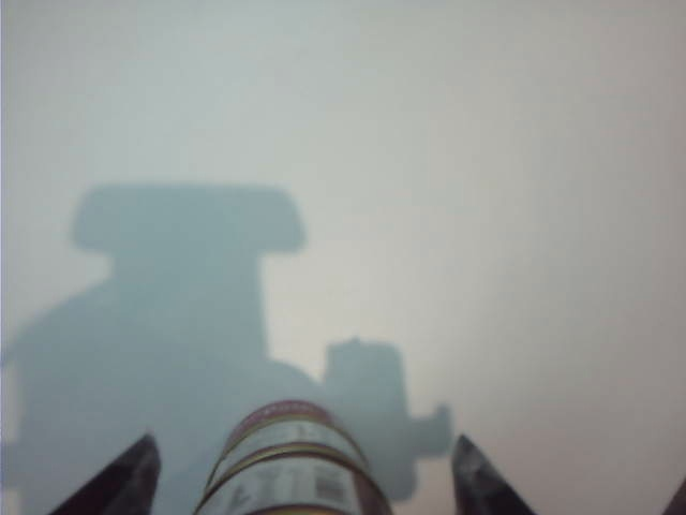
Question: How should the jaws travel relative to themselves to get to the can?
A) left: 6 mm, down: 22 mm, forward: 16 mm B) left: 6 mm, up: 22 mm, forward: 16 mm
Answer: A

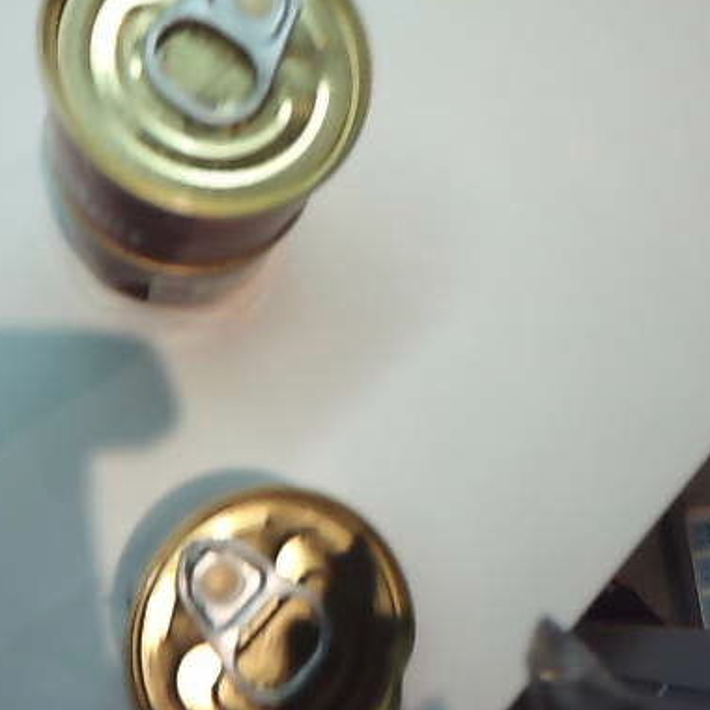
Question: How should the jaws travel relative to themselves to get to the can near [202, 42]?
A) left: 10 mm, up: 51 mm, forward: 74 mm B) left: 10 mm, down: 51 mm, forward: 74 mm
Answer: A

